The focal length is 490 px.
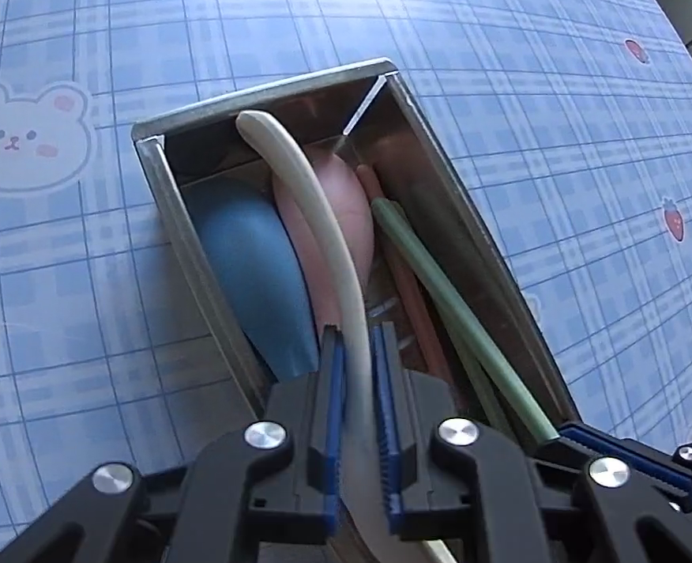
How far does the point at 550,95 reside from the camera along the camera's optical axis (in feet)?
0.84

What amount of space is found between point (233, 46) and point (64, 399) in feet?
0.52

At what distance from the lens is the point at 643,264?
25.0 centimetres

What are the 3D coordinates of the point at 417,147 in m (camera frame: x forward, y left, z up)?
(0.165, -0.025, 0.047)

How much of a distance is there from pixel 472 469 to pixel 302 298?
0.10 meters

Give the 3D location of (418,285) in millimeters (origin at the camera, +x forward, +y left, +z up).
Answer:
(187, -28, -2)

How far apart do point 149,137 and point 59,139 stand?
0.06 m

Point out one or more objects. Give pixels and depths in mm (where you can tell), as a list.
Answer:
- pink spoon [346, 220]
- cream spoon [307, 205]: 120 mm
- long metal tray [275, 93]: 146 mm
- blue spoon [252, 284]: 150 mm

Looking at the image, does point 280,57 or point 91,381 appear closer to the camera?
point 91,381

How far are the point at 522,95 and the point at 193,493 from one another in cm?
25.7

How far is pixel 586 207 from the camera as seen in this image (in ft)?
0.79

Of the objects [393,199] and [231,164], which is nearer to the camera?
[231,164]

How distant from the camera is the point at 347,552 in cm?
12.1

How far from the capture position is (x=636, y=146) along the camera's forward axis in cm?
27.8

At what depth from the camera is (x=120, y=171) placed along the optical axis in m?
0.16

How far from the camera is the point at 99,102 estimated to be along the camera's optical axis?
16.5cm

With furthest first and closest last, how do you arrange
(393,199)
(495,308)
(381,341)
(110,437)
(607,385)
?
(607,385)
(393,199)
(495,308)
(110,437)
(381,341)

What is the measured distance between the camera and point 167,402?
0.497 feet
